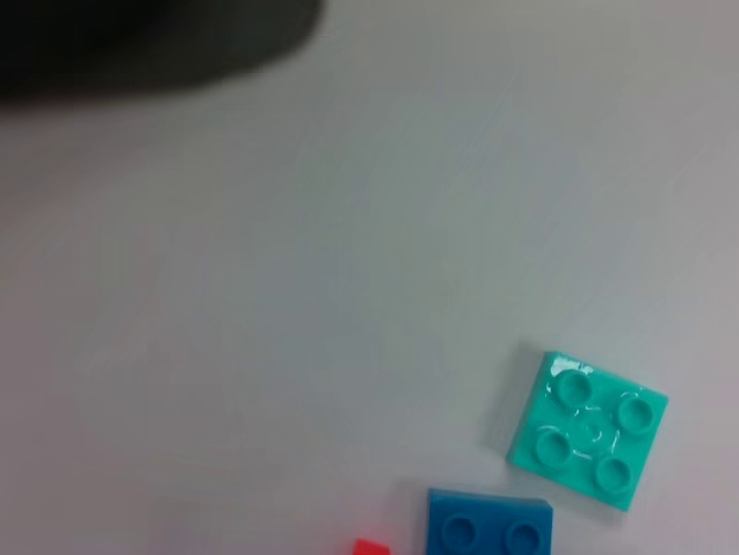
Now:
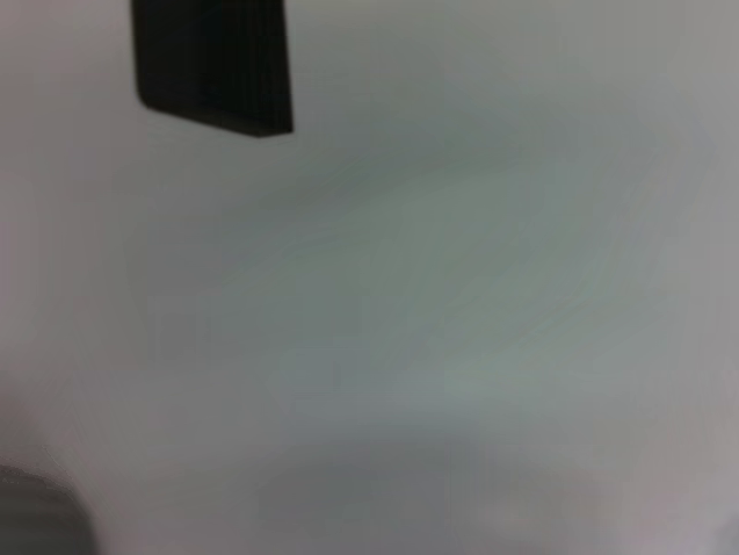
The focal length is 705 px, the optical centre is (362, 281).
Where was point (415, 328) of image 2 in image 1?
[165, 248]
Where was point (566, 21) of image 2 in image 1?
out of view
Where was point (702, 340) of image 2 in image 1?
[443, 184]
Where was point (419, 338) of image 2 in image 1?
[171, 258]
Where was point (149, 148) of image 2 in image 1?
out of view
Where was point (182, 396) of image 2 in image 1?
out of view
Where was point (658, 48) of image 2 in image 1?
out of view
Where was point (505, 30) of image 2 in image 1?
out of view
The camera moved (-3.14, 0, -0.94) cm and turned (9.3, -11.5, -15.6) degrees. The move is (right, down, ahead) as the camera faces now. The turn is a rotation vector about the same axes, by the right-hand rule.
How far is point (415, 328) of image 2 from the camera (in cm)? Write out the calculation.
Same point in image 1: (165, 248)
Lens distortion: small
With the camera's turn undone = (165, 248) rotated by (-9.3, 11.5, 15.6) degrees = (310, 330)
Parallax in x = 310 - 415 = -105 px
Pixels from centre = 310 - 362 = -52 px
Depth = (focal length × move right - pixels from centre × move ahead) / parallax = (705 × (-3.14) - (-52) × (-0.94)) / (-105) = (-2213.7 - 48.88) / (-105) = -2262.58 / (-105) = 21.5 cm
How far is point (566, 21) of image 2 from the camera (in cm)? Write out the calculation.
Same point in image 1: out of view, so can't triangulate
Estimated depth ≈ 23.8 cm
